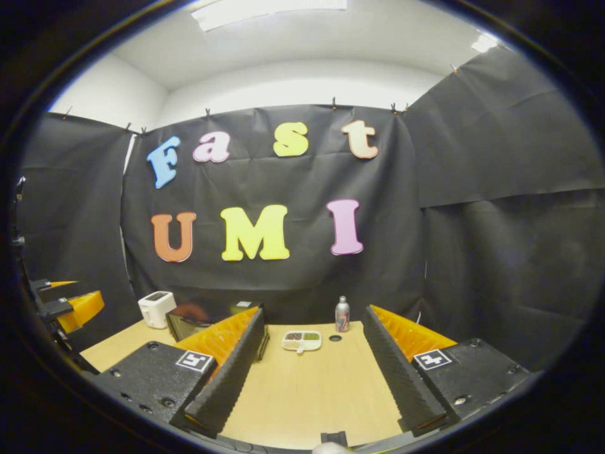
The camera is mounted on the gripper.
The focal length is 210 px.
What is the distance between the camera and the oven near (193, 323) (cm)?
55.7 cm or so.
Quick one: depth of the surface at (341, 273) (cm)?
97.3 cm or so.
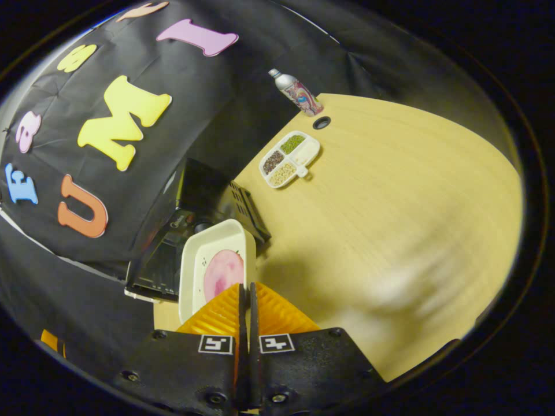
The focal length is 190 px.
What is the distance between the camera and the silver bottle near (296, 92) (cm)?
38.5 cm or so.
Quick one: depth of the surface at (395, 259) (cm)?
19.5 cm or so.
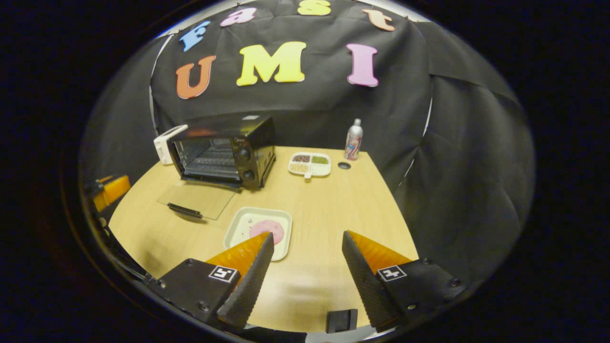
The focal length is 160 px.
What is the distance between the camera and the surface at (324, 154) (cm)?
62.9 cm or so.
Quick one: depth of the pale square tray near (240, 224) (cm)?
34.1 cm or so.
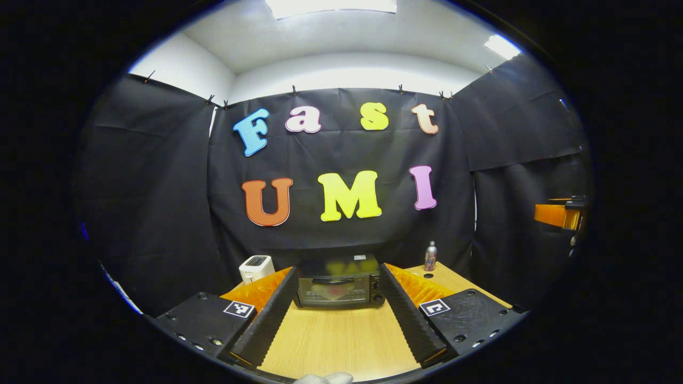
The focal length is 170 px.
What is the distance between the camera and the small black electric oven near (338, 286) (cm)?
50.0 cm or so.
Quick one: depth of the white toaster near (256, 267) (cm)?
61.3 cm or so.
